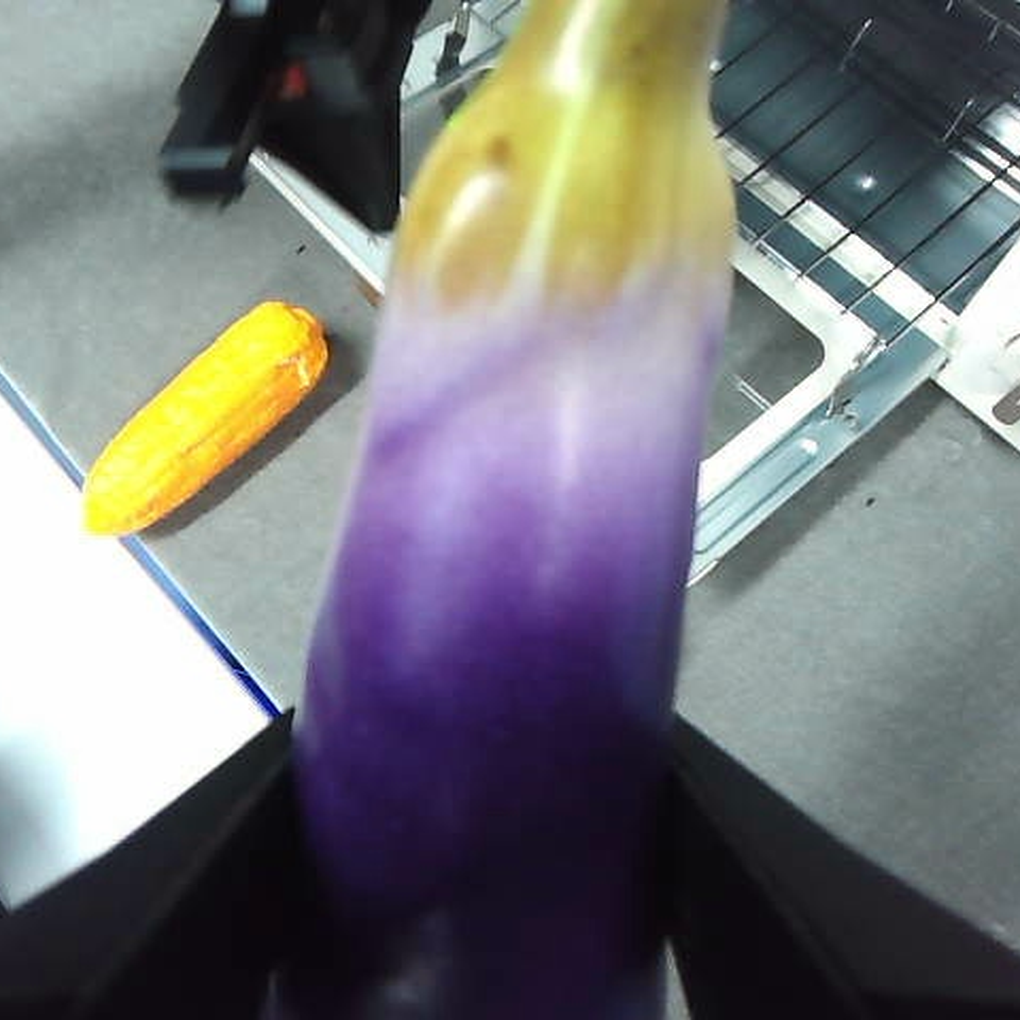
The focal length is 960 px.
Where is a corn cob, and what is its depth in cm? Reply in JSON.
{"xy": [209, 415], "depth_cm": 42.4}
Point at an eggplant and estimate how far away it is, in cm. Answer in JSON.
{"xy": [517, 551], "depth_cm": 8.4}
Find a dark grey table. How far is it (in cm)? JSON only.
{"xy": [921, 702], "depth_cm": 40.3}
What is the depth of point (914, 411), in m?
0.447
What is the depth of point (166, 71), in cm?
53.6
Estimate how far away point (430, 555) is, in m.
0.086
